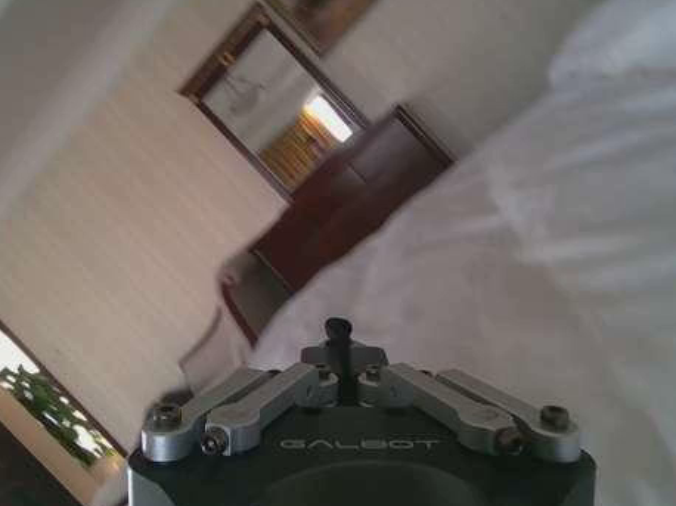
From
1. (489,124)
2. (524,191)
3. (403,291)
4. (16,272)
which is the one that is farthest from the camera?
(16,272)

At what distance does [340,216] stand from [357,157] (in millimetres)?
339

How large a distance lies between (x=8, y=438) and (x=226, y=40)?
3.718 metres

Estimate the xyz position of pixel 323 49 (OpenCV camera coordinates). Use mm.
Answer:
(-84, -1218, 3392)

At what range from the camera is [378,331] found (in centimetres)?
75.7

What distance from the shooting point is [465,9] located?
3.208 meters

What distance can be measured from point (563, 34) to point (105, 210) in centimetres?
308.3

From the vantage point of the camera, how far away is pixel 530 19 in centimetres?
316.4

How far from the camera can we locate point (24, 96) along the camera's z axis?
338.7 cm

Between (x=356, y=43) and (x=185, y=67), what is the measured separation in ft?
3.607

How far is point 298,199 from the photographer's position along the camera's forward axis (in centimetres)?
319.4

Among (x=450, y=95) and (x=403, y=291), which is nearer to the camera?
(x=403, y=291)

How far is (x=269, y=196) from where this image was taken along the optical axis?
369.8 centimetres

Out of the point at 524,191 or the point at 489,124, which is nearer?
the point at 524,191

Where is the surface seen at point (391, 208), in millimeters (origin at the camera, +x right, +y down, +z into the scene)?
(285, -238, 3097)

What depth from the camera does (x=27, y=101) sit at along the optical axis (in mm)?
3461

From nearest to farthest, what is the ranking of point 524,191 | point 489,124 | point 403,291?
point 524,191 → point 403,291 → point 489,124

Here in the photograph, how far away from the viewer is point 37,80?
3.362 metres

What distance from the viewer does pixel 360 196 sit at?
3129mm

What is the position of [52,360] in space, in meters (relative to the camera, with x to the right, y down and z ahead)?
(-2.183, 0.825, 4.349)

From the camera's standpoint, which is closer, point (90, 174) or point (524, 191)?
point (524, 191)

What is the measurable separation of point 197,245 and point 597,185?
351.9cm

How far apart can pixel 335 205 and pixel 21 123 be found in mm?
2172
